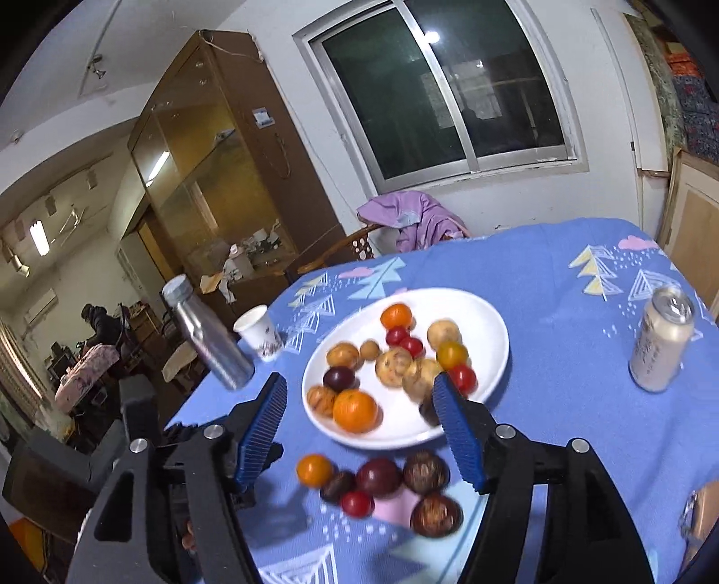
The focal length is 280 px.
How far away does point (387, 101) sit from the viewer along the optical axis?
1.17 metres

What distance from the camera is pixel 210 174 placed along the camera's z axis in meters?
1.21

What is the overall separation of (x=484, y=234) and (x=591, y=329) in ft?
3.74

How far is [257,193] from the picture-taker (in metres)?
1.17

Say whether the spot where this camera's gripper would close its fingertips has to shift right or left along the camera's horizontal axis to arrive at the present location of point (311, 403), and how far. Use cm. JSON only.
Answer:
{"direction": "left", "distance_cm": 5.6}

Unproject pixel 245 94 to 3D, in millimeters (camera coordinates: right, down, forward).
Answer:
(-566, -1032, 962)

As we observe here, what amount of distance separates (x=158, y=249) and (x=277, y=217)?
3.42 metres

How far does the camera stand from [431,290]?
40.5 cm

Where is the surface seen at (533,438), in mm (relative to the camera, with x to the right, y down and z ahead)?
(157, 121, 196)

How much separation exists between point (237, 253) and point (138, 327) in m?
3.65

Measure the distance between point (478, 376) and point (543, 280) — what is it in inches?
8.20

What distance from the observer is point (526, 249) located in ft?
1.44

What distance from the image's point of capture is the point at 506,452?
0.06 metres

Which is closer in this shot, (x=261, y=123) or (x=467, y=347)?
(x=467, y=347)

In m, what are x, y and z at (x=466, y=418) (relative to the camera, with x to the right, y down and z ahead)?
(0.035, 0.037, 0.082)

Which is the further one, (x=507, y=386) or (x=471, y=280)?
(x=471, y=280)

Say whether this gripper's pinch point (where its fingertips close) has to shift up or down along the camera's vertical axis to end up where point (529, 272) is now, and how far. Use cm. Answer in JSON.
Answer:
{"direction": "up", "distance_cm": 9.2}

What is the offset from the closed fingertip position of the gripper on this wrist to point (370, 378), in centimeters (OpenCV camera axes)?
(1.1, 5.6, 21.5)

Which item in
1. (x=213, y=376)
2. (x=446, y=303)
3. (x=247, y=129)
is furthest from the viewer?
(x=247, y=129)

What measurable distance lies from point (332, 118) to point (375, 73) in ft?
1.19

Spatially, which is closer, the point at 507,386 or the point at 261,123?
the point at 507,386

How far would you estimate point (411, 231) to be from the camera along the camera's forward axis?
1.10 m

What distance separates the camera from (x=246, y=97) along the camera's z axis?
97.3cm

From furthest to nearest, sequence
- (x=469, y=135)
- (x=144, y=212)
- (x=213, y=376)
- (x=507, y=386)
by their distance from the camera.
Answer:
(x=144, y=212)
(x=469, y=135)
(x=213, y=376)
(x=507, y=386)

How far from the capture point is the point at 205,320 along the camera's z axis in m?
0.40

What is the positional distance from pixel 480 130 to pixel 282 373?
1357 millimetres

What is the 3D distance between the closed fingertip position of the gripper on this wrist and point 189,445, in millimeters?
84
